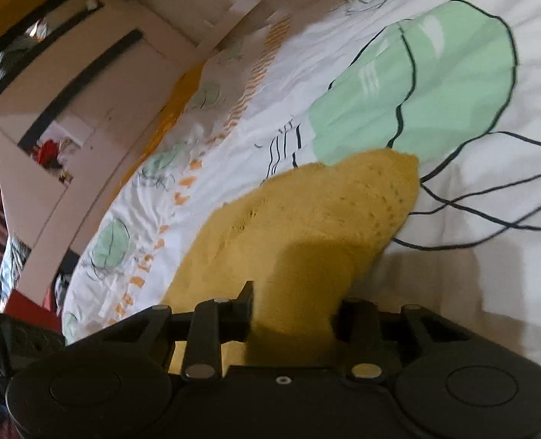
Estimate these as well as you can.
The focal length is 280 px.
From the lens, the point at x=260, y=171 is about 12.7in away.
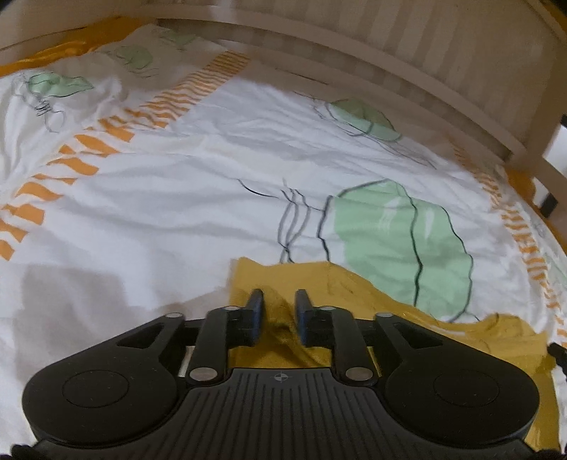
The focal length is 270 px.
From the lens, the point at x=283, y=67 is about 32.4in away.
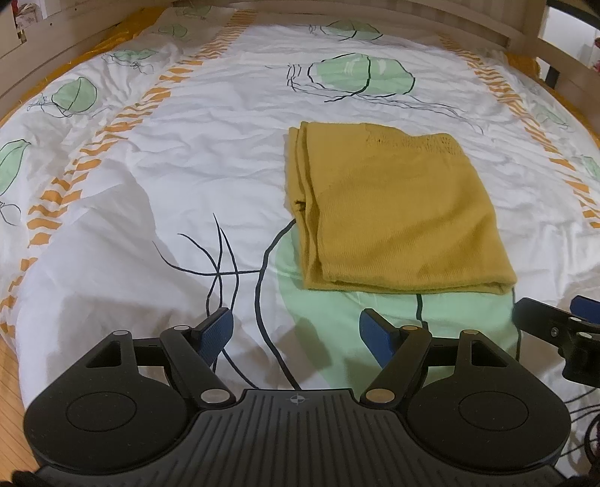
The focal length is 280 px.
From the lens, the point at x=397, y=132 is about 12.4in away.
